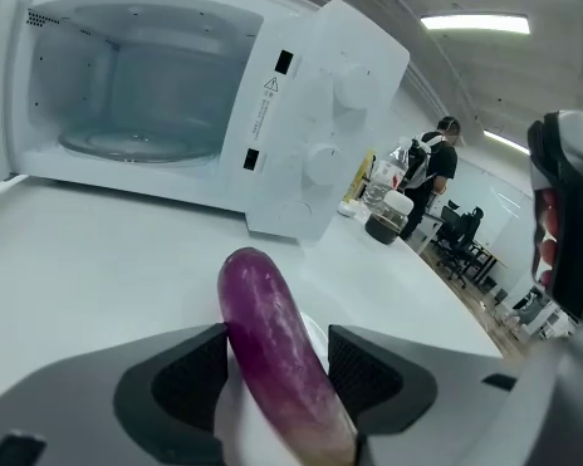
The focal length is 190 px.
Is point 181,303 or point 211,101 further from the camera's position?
point 211,101

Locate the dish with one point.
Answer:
(253, 454)

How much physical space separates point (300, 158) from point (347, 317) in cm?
16.1

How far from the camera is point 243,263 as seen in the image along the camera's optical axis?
9.9cm

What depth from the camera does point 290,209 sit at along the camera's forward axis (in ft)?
0.690

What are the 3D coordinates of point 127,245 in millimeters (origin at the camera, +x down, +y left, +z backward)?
(10, 145, -135)

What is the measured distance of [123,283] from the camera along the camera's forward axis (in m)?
0.108

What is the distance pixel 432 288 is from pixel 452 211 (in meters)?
4.727

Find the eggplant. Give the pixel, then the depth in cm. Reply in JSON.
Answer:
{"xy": [277, 352], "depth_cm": 7.7}

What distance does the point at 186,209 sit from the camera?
0.714ft

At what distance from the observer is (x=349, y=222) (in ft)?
1.382

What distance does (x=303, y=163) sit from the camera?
175mm

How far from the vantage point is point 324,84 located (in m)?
0.140

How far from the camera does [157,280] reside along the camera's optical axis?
0.410 feet

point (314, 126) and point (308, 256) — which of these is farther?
point (308, 256)

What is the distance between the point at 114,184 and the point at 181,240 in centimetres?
10.7

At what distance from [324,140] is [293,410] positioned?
199mm

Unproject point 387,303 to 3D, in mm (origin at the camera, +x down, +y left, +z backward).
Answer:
(88, -123, -220)

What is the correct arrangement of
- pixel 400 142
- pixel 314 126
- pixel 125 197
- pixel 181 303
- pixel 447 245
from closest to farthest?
pixel 181 303 → pixel 314 126 → pixel 125 197 → pixel 400 142 → pixel 447 245
